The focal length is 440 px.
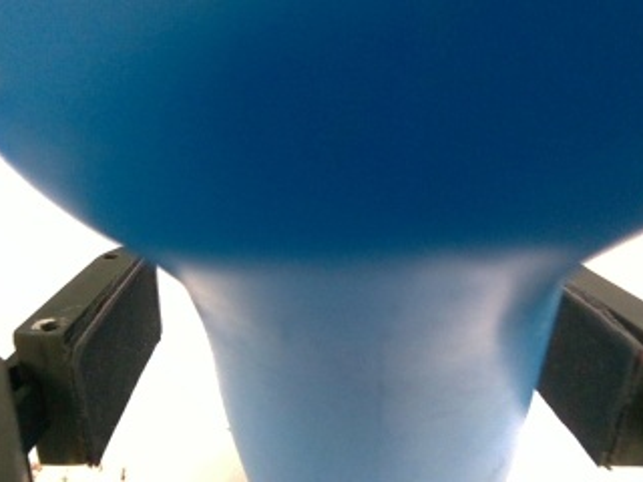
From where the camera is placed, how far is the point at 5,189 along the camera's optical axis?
0.867 ft

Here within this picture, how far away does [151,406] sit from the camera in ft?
0.51

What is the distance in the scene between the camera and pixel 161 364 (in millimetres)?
168

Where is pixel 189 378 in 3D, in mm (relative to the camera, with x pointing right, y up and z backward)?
(-50, -53, -163)

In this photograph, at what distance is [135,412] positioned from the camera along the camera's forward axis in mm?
155

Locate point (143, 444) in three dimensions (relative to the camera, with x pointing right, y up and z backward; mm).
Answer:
(-62, -71, -147)

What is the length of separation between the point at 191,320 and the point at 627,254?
182 millimetres

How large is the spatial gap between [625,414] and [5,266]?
10.13 inches

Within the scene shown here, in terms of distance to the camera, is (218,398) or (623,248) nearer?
(218,398)

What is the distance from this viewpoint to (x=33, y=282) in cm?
20.5

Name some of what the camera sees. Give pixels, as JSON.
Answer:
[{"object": "bottle", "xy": [362, 332]}]

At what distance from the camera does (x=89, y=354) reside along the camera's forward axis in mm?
63

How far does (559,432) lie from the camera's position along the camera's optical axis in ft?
0.47

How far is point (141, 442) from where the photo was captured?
0.15m
